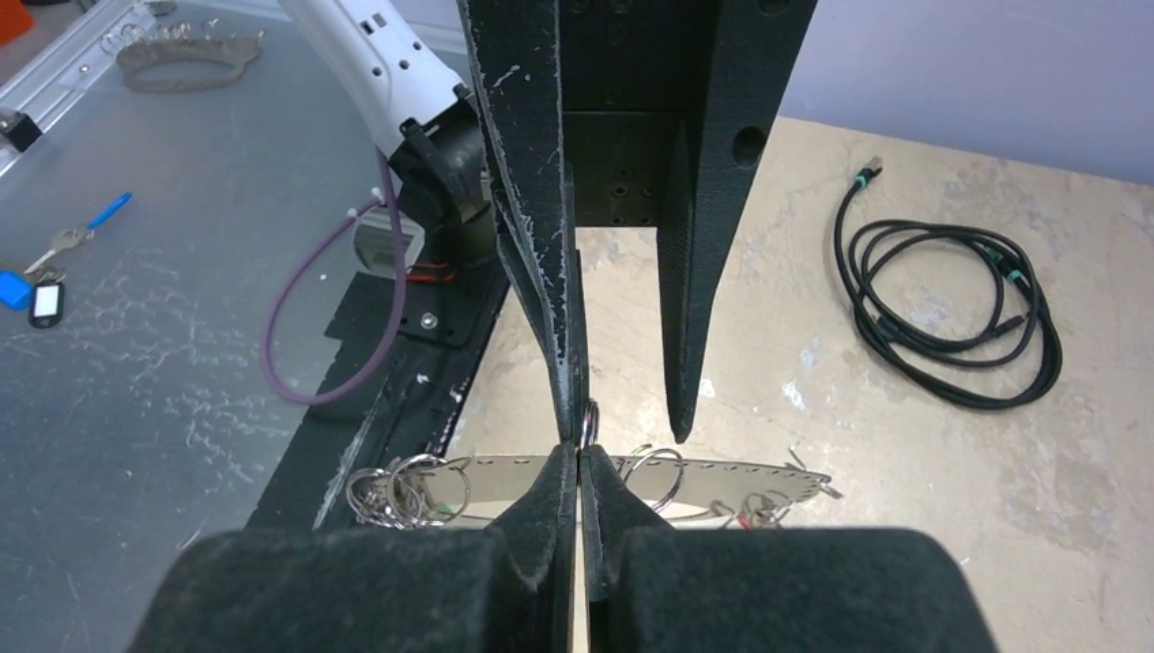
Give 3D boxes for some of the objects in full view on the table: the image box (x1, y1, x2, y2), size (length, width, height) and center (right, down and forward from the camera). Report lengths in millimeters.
1. coiled black cable: [833, 159, 1063, 411], [230, 168, 17], [316, -27, 503] mm

